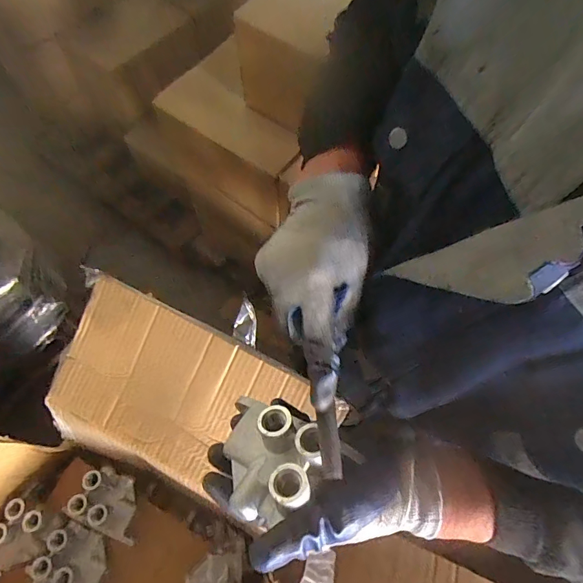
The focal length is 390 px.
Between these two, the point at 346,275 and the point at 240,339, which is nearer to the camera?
the point at 346,275

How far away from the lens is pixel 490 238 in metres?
0.21

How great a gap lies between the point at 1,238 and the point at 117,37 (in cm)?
76.1

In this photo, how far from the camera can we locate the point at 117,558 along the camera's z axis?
1.938ft

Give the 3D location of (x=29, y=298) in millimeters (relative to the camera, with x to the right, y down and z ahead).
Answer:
(-718, 20, 1075)

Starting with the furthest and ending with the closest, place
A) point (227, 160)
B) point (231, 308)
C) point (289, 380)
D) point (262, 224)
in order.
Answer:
1. point (231, 308)
2. point (262, 224)
3. point (227, 160)
4. point (289, 380)

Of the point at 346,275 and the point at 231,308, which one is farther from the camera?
the point at 231,308

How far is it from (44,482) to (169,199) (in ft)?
3.45

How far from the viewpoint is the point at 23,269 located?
1037 millimetres

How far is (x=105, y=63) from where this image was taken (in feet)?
4.40

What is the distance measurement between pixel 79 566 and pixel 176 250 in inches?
42.19

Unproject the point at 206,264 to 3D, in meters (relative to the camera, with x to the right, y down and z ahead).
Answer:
(-0.314, -0.099, 1.452)

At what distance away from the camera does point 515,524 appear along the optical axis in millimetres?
286

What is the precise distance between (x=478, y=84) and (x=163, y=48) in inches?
59.17

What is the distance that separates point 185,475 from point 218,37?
1.60m

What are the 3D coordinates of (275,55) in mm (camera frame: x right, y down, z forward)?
(-33, -472, 784)

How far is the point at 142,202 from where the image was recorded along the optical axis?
1.49 metres

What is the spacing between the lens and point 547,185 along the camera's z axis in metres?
0.18

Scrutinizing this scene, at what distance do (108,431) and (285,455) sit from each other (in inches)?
12.95

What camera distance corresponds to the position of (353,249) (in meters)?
0.29

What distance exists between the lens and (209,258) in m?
1.44

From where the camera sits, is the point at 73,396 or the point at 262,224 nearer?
the point at 73,396

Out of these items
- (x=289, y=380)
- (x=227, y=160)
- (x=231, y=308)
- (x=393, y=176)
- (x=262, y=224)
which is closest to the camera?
(x=393, y=176)
